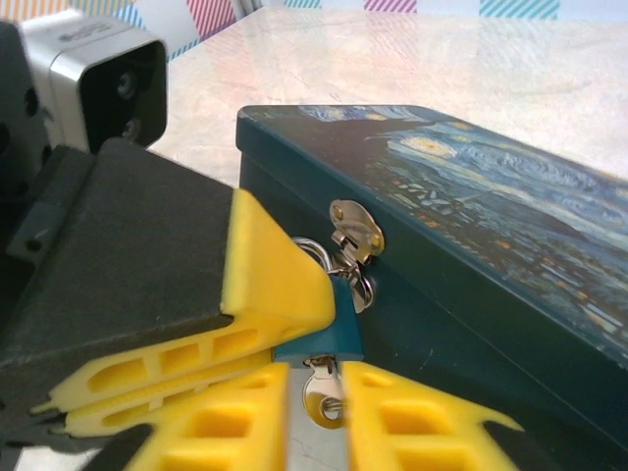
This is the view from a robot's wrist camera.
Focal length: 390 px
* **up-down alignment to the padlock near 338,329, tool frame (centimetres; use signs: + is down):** -0.7
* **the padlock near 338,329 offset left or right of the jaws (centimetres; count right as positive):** 0.6
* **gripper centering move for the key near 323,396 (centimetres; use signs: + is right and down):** 0.2, 0.4
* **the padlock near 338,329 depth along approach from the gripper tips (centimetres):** 1.1
